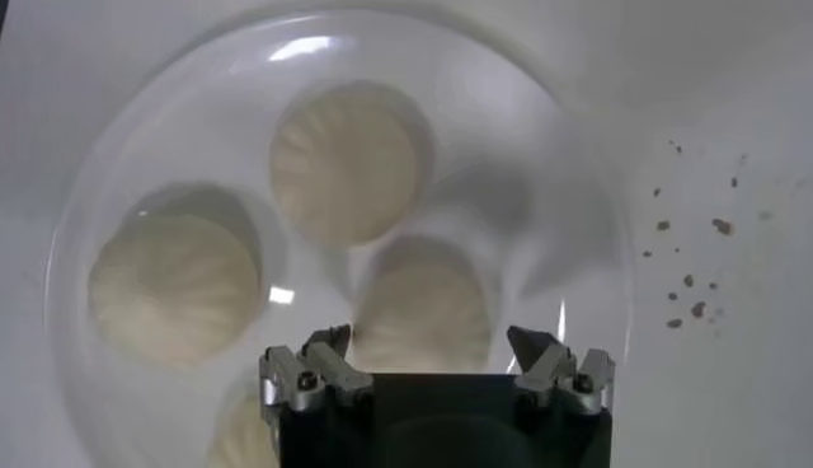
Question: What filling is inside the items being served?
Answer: I can't tell what filling is inside from this photo.

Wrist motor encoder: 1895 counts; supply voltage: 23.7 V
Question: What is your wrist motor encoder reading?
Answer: 1895 counts.

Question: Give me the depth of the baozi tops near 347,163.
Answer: 23.7 cm

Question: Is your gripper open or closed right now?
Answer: It's open.

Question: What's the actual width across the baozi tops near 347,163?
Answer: 8.4 cm

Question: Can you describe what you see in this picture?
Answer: I see pale, pleated buns on a shiny round plate on a white surface, with small brown specks to the right and my gripper at the bottom.

